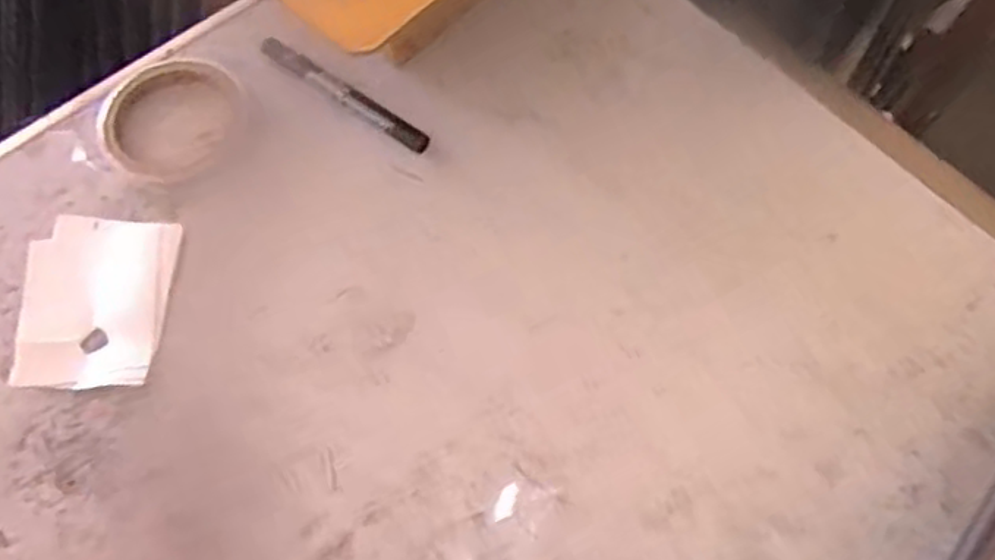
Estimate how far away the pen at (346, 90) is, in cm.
56.6
